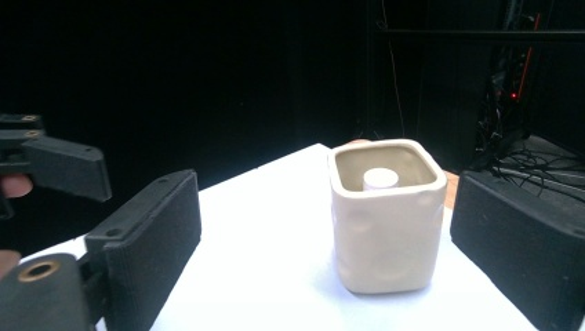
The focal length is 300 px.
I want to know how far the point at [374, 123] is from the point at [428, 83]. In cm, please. 30 centimetres
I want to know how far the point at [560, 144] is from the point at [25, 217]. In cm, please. 227 centimetres
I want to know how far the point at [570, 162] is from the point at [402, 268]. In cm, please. 195 centimetres
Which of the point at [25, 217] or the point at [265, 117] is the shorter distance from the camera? The point at [25, 217]
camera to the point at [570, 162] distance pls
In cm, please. 159 centimetres
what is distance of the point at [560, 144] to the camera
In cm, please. 154 centimetres
